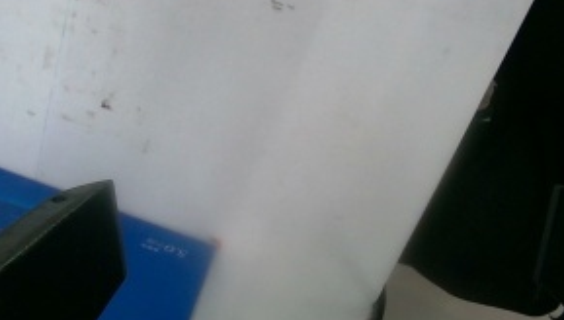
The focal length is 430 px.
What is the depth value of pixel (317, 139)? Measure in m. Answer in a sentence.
From where the picture was taken, pixel (317, 139) is about 0.323 m away.
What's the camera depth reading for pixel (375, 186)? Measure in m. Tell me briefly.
The distance from the camera to pixel (375, 186) is 0.332 m.
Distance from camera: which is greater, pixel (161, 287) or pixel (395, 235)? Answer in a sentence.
Of pixel (161, 287) and pixel (395, 235), the one with the larger depth is pixel (395, 235).
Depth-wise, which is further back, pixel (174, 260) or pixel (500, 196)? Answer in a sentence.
Of pixel (174, 260) and pixel (500, 196), the more remote from the camera is pixel (500, 196).
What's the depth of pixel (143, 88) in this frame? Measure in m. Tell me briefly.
The scene depth at pixel (143, 88) is 0.314 m.
